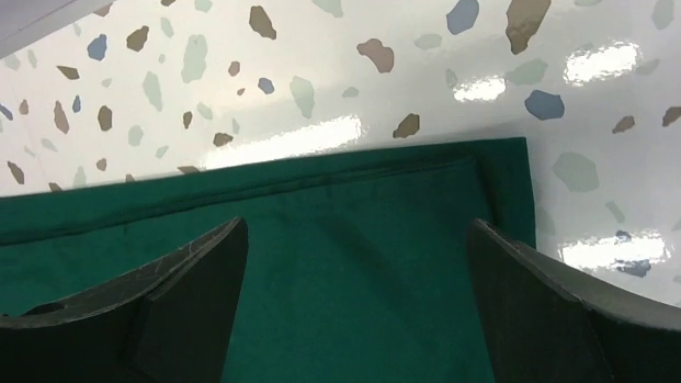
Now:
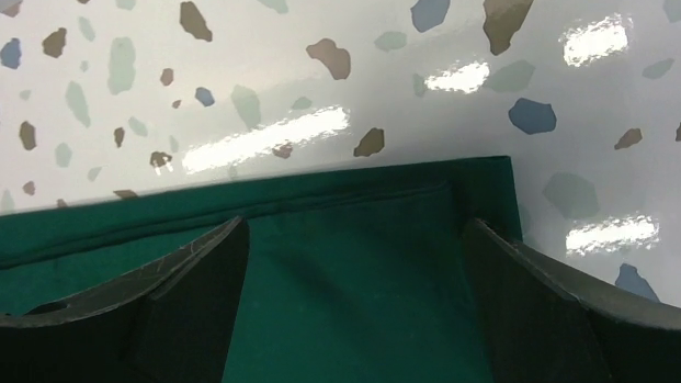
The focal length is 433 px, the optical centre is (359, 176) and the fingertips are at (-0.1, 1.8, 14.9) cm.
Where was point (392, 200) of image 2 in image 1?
[425, 172]
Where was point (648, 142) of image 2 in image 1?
[640, 127]
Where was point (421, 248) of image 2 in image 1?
[449, 214]
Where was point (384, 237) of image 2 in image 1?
[417, 205]
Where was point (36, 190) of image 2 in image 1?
[108, 166]
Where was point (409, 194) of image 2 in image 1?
[440, 168]
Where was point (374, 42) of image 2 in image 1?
[414, 42]
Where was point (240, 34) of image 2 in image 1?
[301, 34]
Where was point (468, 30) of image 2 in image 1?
[493, 33]
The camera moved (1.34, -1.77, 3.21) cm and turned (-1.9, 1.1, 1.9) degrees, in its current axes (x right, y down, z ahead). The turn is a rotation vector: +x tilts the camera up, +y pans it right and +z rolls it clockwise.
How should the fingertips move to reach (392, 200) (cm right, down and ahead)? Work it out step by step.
Same point in image 1: (425, 172)
Lens distortion: small
Without the rotation = (425, 172) rotated by (1.9, -1.1, -1.9) degrees = (416, 156)
Disparity in y = 156 − 200 = -44 px
Pixels from centre = 156 − 176 = -20 px
Depth = (focal length × move down − pixels from centre × move ahead) ÷ disparity = (433 × (-1.77) − (-20) × 3.21) ÷ (-44) = (-766.41 − (-64.2)) ÷ (-44) = -702.21 ÷ (-44) = 16.0 cm
Right of the camera = (x − centre x) × depth ÷ focal length = (392 − 359) × 16.0 ÷ 433 = 1.2 cm
Down from the camera = (y − centre y) × depth ÷ focal length = (200 − 176) × 16.0 ÷ 433 = 0.9 cm
From the fingertips = (right, down, depth) − fingertips = (1.2, 0.9, 16.0) − (-0.1, 1.8, 14.9) = (1.3, -0.9, 1.1) cm
Between the fingers? maybe
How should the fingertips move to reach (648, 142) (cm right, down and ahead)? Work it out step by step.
Same point in image 1: (640, 127)
Lens distortion: small
Without the rotation = (640, 127) rotated by (1.9, -1.1, -1.9) degrees = (628, 104)
Disparity in y = 104 − 142 = -38 px
Pixels from centre = 104 − 176 = -72 px
Depth = (focal length × move down − pixels from centre × move ahead) ÷ disparity = (433 × (-1.77) − (-72) × 3.21) ÷ (-38) = (-766.41 − (-231.12)) ÷ (-38) = -535.29 ÷ (-38) = 14.1 cm
Right of the camera = (x − centre x) × depth ÷ focal length = (648 − 359) × 14.1 ÷ 433 = 9.4 cm
Down from the camera = (y − centre y) × depth ÷ focal length = (142 − 176) × 14.1 ÷ 433 = -1.1 cm
From the fingertips = (right, down, depth) − fingertips = (9.4, -1.1, 14.1) − (-0.1, 1.8, 14.9) = (9.5, -2.9, -0.8) cm
Between the fingers? no
